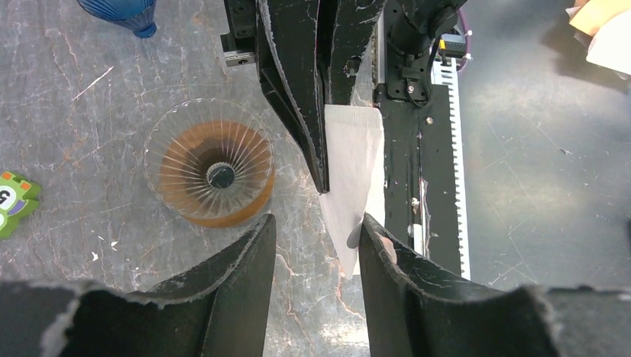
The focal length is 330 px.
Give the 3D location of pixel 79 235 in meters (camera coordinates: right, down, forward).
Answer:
(-0.289, 0.069, 0.404)

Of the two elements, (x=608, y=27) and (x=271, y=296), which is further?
(x=608, y=27)

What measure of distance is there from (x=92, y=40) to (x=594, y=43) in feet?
2.48

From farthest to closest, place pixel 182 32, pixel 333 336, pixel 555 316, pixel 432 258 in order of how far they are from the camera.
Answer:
1. pixel 182 32
2. pixel 432 258
3. pixel 333 336
4. pixel 555 316

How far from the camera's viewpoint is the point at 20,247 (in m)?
0.39

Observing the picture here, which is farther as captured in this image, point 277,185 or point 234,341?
point 277,185

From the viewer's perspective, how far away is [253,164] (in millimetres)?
288

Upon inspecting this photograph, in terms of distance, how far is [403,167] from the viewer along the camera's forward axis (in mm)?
472

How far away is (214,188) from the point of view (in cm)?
28.8

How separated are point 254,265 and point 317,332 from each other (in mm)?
357

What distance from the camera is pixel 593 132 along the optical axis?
0.52 m

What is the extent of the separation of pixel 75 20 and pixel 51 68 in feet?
0.26

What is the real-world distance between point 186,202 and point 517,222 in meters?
0.45

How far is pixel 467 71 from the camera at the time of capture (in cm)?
52.2

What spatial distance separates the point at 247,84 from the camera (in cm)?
47.4

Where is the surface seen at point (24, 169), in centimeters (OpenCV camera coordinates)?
(-36.3, -1.1, 41.3)

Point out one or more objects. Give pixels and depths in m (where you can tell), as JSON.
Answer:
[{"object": "blue glass", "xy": [121, 11]}, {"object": "filter", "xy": [353, 179], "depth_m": 0.158}]

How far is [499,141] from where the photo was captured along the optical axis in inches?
19.68
